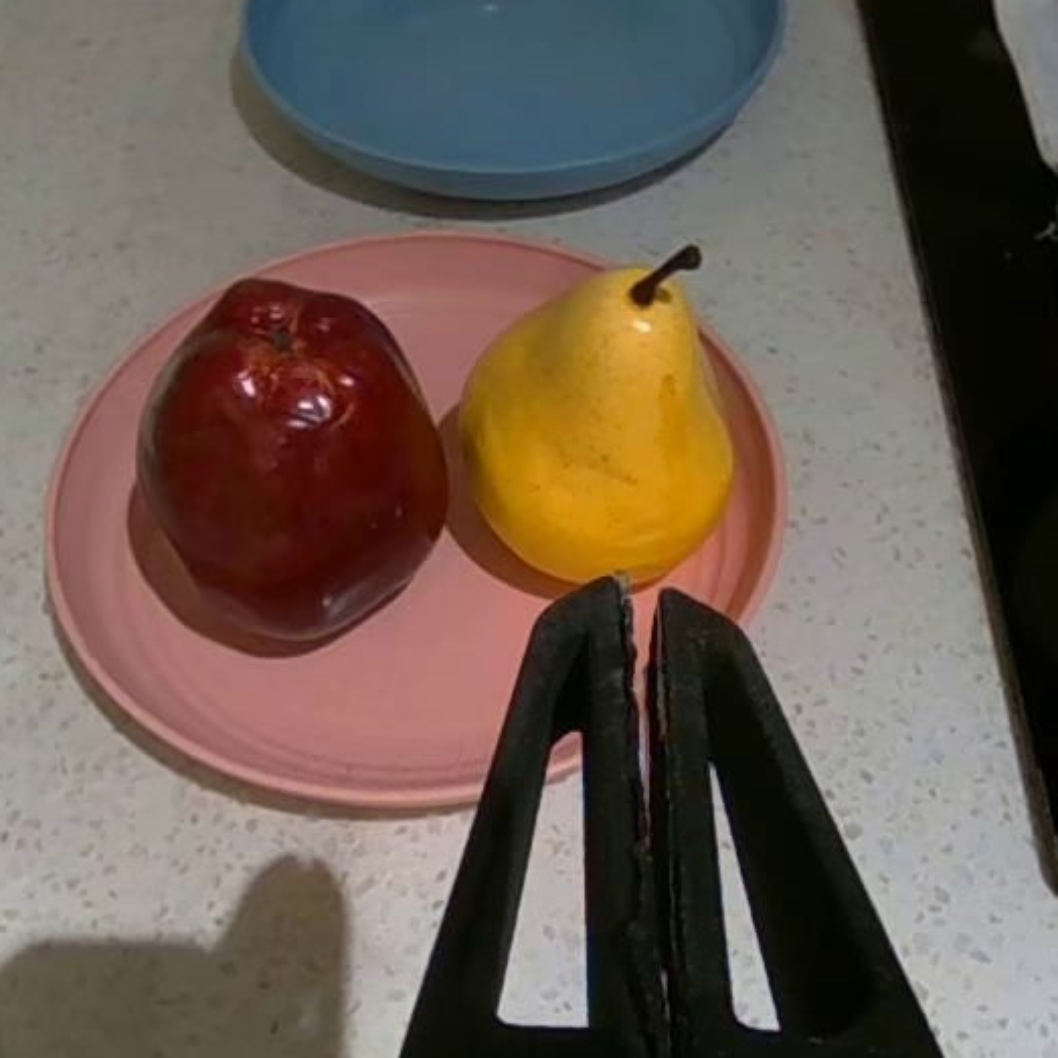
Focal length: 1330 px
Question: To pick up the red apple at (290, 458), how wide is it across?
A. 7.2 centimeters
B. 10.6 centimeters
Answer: A.

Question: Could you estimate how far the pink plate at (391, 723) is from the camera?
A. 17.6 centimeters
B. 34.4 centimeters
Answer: B.

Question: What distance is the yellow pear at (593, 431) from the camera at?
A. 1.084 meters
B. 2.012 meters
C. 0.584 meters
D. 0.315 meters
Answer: D.

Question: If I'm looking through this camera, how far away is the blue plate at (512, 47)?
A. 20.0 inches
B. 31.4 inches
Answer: A.

